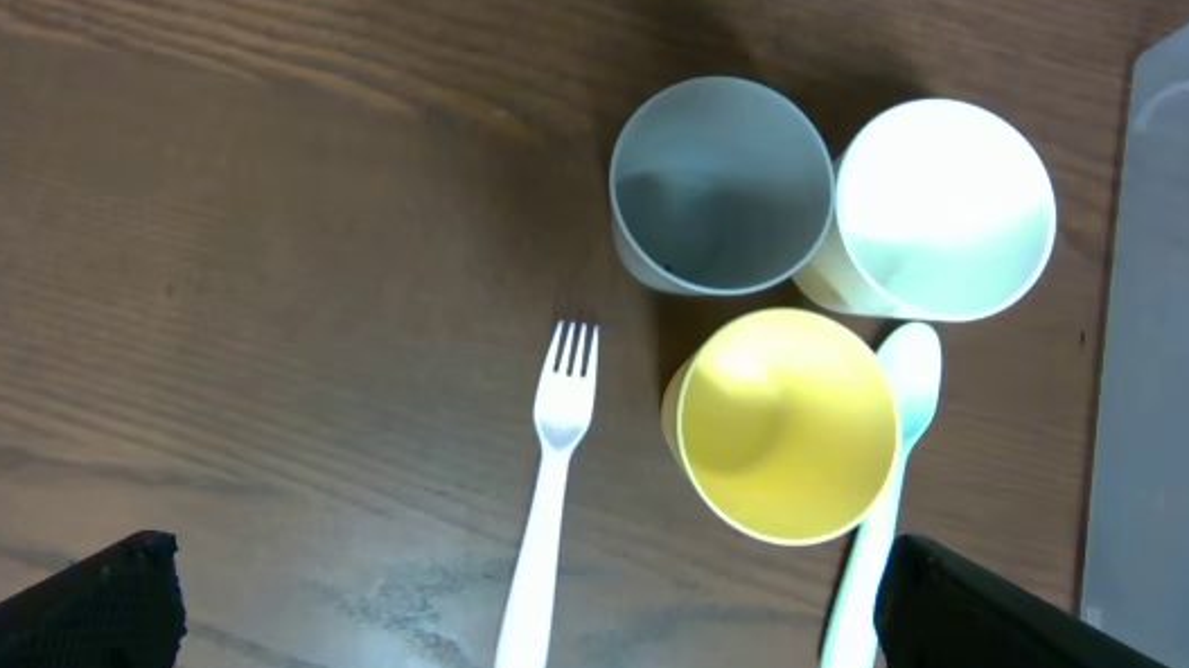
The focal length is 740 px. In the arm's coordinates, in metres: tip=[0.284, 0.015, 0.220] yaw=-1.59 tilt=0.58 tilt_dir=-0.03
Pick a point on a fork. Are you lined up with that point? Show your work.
Fork: pixel (567, 380)
Spot straight below the gripper: (515, 453)
Error right in the picture ≈ 0.022 m
Error up in the picture ≈ 0.032 m
Picture right, in the arm's axes = (cos(yaw), sin(yaw)) = (cos(-1.59), sin(-1.59)) = (-0.019, -1.000)
Picture up, in the arm's axes = (-sin(yaw), cos(yaw)) = (1.000, -0.019)
Move = error right * picture right + error up * picture up = 0.022 * (-0.019, -1.000) + 0.032 * (1.000, -0.019) = (0.032, -0.023) m
New position = tip + move = (0.284, 0.015) + (0.032, -0.023) = (0.316, -0.008) m
Distance to move = sqrt(0.032^2 + (-0.023)^2) = 0.039 m
Lined up (within 0.02 m)? 0.039 >= 0.02, so no
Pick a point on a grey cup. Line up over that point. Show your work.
Grey cup: pixel (723, 177)
Spot straight below the gripper: (515, 453)
Error right in the picture ≈ 0.089 m
Error up in the picture ≈ 0.120 m
Picture right, in the arm's axes = (cos(yaw), sin(yaw)) = (cos(-1.59), sin(-1.59)) = (-0.019, -1.000)
Picture up, in the arm's axes = (-sin(yaw), cos(yaw)) = (1.000, -0.019)
Move = error right * picture right + error up * picture up = 0.089 * (-0.019, -1.000) + 0.120 * (1.000, -0.019) = (0.118, -0.091) m
New position = tip + move = (0.284, 0.015) + (0.118, -0.091) = (0.402, -0.076) m
Distance to move = sqrt(0.118^2 + (-0.091)^2) = 0.149 m
Lined up to begin with (within 0.02 m)? 0.149 >= 0.02, so no
